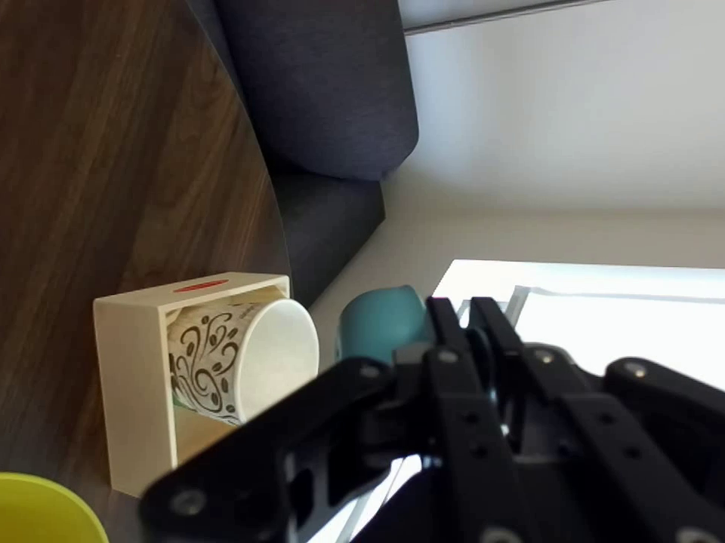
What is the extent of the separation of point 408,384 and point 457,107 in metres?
1.628

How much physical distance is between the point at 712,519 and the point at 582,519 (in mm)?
17

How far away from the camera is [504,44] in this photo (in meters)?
1.499

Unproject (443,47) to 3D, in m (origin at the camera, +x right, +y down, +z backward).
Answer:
(0.230, -0.635, -1.576)

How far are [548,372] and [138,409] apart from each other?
30.6 cm

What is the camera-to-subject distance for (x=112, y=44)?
1.200 feet

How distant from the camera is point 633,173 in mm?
1527

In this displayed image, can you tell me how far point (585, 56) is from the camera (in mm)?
1427

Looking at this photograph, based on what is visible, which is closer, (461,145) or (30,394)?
(30,394)

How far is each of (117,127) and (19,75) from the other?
0.219 feet

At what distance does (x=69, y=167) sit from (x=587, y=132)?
145.5 cm

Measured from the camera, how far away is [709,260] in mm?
1396

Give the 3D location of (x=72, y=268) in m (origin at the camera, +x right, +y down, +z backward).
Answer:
(-0.183, -0.002, -0.349)

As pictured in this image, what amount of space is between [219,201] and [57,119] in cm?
14.6

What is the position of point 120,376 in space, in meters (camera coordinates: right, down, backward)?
(-0.157, 0.068, -0.359)

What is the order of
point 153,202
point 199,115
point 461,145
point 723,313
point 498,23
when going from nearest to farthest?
point 153,202, point 199,115, point 723,313, point 498,23, point 461,145

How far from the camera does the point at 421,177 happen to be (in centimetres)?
181.1

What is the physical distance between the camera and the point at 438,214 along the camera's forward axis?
183.2cm

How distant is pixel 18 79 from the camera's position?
315mm

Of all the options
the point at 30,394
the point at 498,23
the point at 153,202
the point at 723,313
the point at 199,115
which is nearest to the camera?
the point at 30,394

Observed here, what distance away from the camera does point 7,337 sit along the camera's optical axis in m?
0.316

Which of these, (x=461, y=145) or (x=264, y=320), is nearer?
(x=264, y=320)

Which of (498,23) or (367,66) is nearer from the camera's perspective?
(367,66)
